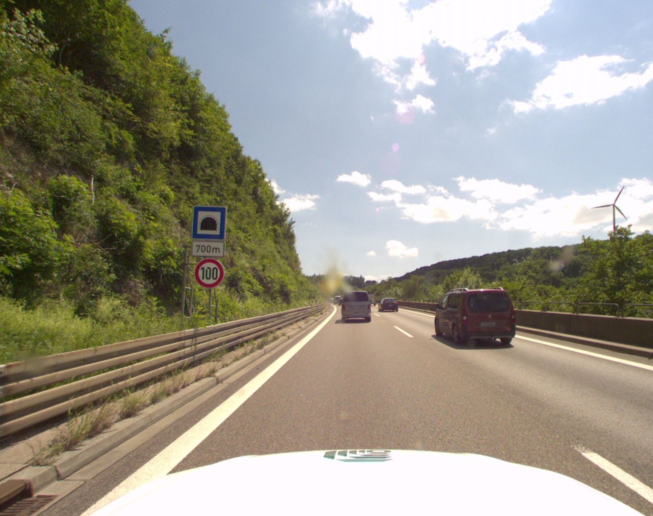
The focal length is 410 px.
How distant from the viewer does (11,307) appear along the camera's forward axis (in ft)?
24.5

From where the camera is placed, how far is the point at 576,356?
9633mm

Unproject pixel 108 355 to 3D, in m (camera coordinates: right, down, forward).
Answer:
(-2.85, 1.29, 5.55)

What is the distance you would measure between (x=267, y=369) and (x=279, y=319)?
34.7 feet

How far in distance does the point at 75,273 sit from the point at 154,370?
5807mm

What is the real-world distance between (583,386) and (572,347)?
5632 mm

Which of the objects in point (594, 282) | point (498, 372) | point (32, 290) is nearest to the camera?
point (498, 372)

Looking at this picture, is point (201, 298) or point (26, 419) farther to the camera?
point (201, 298)

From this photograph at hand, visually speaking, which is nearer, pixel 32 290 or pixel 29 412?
pixel 29 412

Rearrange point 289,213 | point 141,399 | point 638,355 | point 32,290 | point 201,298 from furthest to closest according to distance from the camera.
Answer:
1. point 289,213
2. point 201,298
3. point 638,355
4. point 32,290
5. point 141,399

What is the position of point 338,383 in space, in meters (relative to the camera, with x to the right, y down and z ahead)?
(0.23, 2.20, 7.11)

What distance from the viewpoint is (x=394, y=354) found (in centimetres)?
1056

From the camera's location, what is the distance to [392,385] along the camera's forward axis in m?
6.98

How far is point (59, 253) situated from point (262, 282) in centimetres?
2120

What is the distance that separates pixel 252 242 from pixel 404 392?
88.5 feet

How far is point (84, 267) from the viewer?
35.0 ft

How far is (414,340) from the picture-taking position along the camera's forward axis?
14.3m

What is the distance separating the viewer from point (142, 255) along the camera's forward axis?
13514 mm

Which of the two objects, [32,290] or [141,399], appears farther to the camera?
[32,290]

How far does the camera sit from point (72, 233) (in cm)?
1132

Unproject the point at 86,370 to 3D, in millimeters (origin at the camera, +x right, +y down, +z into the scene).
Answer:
(-2817, 1326, 4975)

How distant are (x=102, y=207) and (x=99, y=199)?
1.16ft

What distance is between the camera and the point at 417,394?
6343mm
